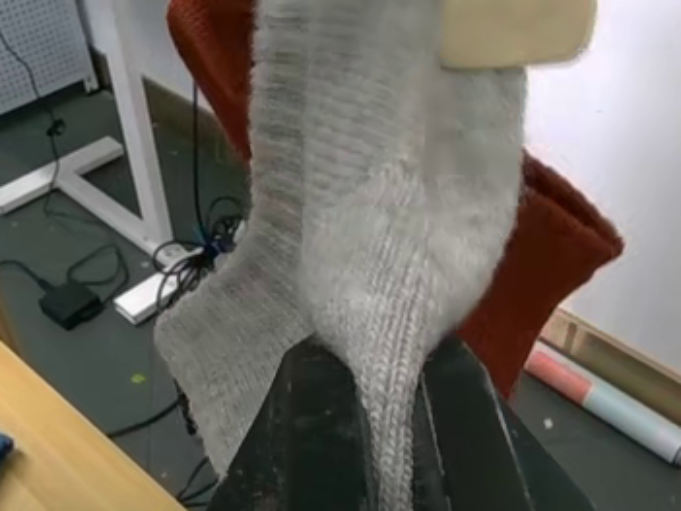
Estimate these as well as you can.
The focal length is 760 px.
So how far is the point at (129,311) from the light grey sock at pixel (359,152) in inches? Digits only. 45.1
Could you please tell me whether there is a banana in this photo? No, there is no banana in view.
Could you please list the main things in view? I can see grey and rust-coloured knitted fabric that looks like socks, dark gripper fingers, black cables, a black box-shaped adapter, a white metal stand, a wooden surface and a red-and-white cylinder.
is the light grey sock at pixel (359,152) closer than 5 inches to the camera
(Y/N) Y
Looking at this photo, what's the depth of the point at (315,307) in inches? Digits only. 3.5
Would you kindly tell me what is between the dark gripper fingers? Light grey knitted fabric is between the dark gripper fingers.
